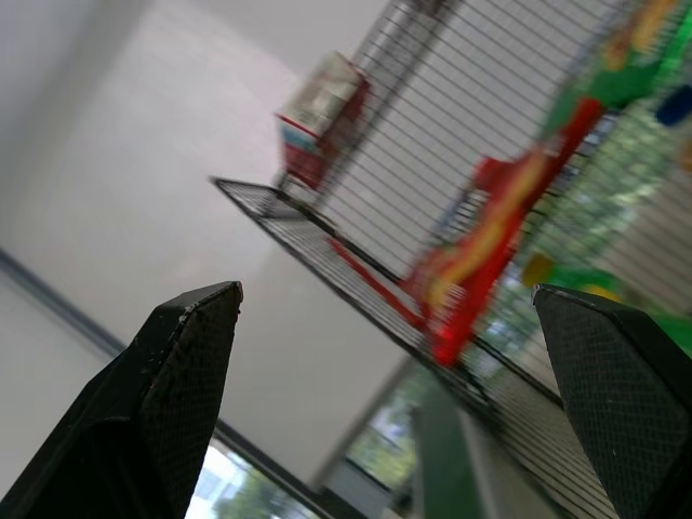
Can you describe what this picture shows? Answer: A tilted, blurry view between two black gripper fingers shows a wire rack holding a carton and some brightly colored packages, with a pale wall or ceiling and windows behind.
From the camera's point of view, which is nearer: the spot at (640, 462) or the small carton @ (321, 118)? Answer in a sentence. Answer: Of the spot at (640, 462) and the small carton @ (321, 118), the shallower in depth is the spot at (640, 462).
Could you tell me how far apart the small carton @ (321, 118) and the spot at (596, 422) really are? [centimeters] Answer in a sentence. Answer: In the real scene, the small carton @ (321, 118) and the spot at (596, 422) are separated by 28.3 centimetres, point to point.
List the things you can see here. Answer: Wire rack, carton, colorful packages, gripper fingers, windows
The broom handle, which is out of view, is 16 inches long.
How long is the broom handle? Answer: The broom handle is 16 inches long.
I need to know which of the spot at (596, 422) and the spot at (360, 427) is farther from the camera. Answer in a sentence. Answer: Seen from the camera, of the spot at (596, 422) and the spot at (360, 427) the further one is the spot at (360, 427).
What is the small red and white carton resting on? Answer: A wire rack
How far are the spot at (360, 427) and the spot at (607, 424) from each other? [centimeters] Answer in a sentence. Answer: Taking depth into account, the spot at (360, 427) and the spot at (607, 424) are 86.5 centimetres apart.
